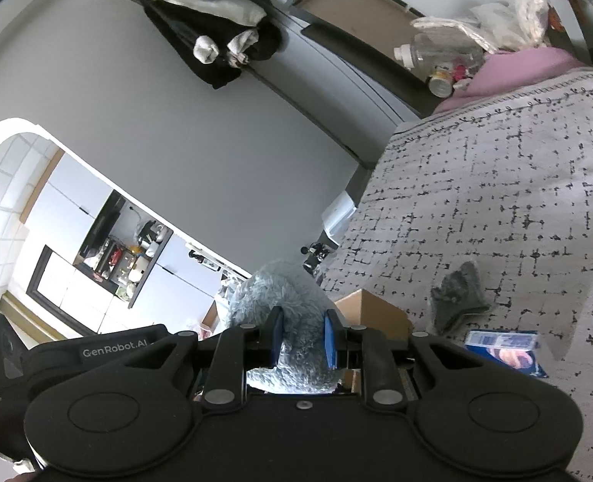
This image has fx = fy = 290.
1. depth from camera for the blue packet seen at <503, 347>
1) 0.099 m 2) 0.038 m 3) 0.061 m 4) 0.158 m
4) 0.158 m
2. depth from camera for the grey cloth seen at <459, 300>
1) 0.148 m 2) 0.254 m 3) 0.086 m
2) 0.254 m
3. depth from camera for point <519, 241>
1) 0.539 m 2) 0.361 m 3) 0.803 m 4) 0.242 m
4) 0.242 m
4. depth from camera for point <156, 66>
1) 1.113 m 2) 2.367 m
1) 1.113 m
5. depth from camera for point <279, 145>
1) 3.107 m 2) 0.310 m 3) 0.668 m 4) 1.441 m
4) 1.441 m
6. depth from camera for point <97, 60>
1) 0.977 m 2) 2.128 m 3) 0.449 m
1) 0.977 m
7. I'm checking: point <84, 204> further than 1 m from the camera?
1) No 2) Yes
2) Yes
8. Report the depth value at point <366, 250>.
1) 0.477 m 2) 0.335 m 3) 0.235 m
1) 0.477 m
